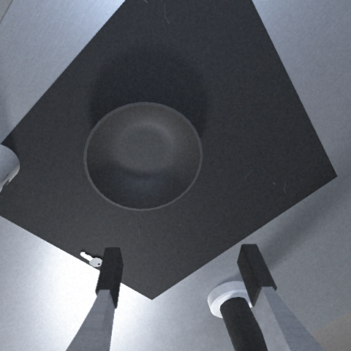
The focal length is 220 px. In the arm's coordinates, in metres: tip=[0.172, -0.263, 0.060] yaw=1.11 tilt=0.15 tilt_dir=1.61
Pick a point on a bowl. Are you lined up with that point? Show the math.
Bowl: pixel (143, 155)
Spot straight below the gripper: (153, 161)
Error right in the picture ≈ -0.012 m
Error up in the picture ≈ 0.009 m
Picture right, in the arm's axes = (cos(yaw), sin(yaw)) = (cos(1.11), sin(1.11)) = (0.445, 0.896)
Picture up, in the arm's axes = (-sin(yaw), cos(yaw)) = (-0.896, 0.445)
Move = error right × picture right + error up × picture up = -0.012 × (0.445, 0.896) + 0.009 × (-0.896, 0.445) = (-0.013, -0.007) m
Goal = tip + move = (0.172, -0.263) + (-0.013, -0.007) = (0.159, -0.270) m
Distance to move = √((-0.013)² + (-0.007)²) = 0.015 m
Lined up (within 0.02 m)? 0.015 < 0.02, so yes
